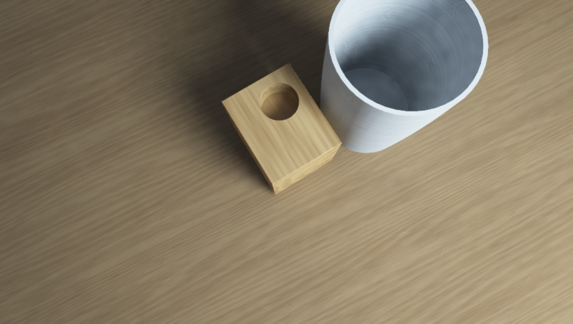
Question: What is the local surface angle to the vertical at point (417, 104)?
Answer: ~4 deg

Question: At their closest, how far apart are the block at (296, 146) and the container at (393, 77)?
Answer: ~0.8cm

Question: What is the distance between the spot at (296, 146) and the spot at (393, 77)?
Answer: ~15.0cm

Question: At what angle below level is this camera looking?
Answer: ~79 deg

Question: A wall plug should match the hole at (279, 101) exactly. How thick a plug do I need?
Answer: ~3.2cm

